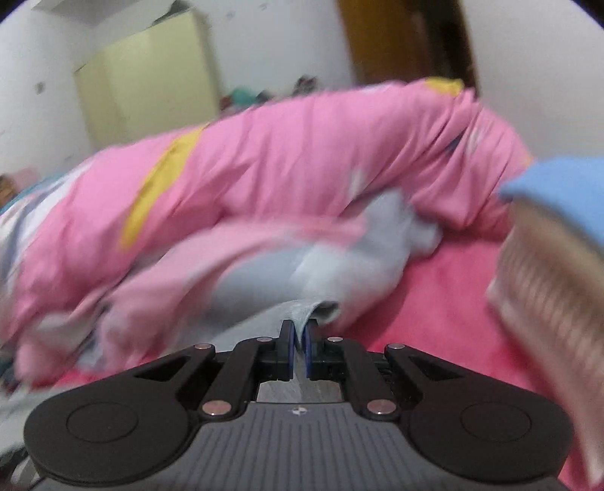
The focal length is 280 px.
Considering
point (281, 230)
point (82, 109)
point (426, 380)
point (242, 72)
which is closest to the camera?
point (426, 380)

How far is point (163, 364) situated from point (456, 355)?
310 millimetres

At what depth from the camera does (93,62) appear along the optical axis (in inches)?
48.22

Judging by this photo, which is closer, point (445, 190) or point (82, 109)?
point (445, 190)

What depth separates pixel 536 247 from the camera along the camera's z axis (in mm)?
200

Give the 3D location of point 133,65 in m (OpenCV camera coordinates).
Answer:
(-1.116, -1.227, 1.327)

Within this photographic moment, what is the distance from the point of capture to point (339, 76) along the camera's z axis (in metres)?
1.896

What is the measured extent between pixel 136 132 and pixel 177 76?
0.472 m

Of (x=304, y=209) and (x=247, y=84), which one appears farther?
(x=247, y=84)

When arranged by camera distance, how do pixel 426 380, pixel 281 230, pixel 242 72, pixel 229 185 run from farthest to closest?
pixel 242 72, pixel 229 185, pixel 281 230, pixel 426 380

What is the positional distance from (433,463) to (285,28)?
95.18 inches

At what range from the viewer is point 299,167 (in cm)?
38.0

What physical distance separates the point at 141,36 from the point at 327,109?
1.855 m

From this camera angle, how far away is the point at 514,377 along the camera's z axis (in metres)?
0.216

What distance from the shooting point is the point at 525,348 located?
23.5 centimetres

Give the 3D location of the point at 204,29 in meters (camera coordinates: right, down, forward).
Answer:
(-0.695, -1.591, 1.486)

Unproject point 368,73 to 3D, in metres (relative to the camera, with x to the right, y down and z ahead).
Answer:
(0.496, -1.279, 1.719)

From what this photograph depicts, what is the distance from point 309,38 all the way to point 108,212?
2148 mm

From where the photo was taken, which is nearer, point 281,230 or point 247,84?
point 281,230

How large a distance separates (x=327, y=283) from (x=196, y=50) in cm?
191.5

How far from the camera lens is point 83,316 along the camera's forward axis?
1.087 ft

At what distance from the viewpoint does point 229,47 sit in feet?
5.733

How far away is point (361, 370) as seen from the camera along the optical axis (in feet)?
0.243
